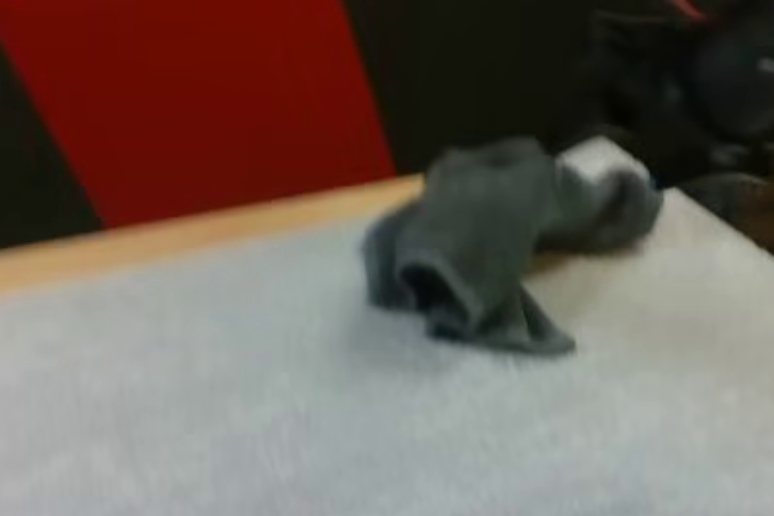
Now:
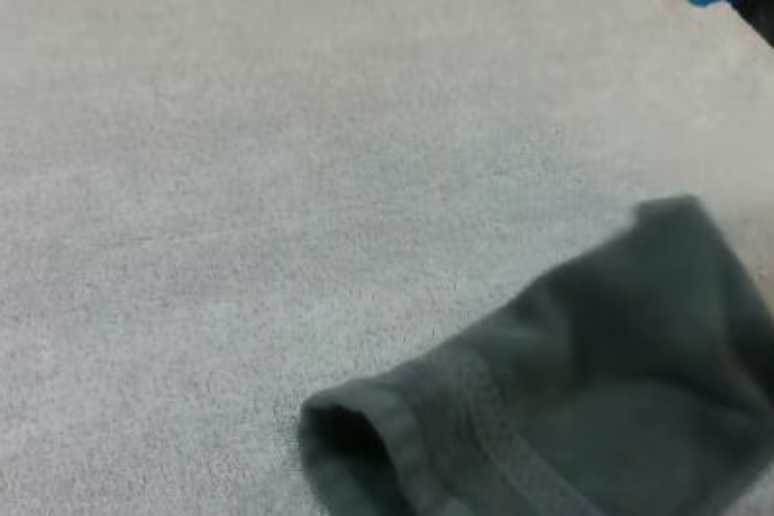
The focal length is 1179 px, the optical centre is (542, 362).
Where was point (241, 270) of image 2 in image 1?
out of view
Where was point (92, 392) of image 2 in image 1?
out of view
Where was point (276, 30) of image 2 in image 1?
[256, 285]
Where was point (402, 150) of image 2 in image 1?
[386, 378]
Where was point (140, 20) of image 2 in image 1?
[130, 300]
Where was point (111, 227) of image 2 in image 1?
[121, 504]
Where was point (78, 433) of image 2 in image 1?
out of view
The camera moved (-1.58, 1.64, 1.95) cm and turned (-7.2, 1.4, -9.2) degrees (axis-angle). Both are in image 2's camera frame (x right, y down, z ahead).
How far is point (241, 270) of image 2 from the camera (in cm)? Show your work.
Match in image 1: out of view, so can't triangulate
Depth ≈ 37.8 cm
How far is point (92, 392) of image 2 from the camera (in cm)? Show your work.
Match in image 1: out of view, so can't triangulate
Depth ≈ 33.4 cm
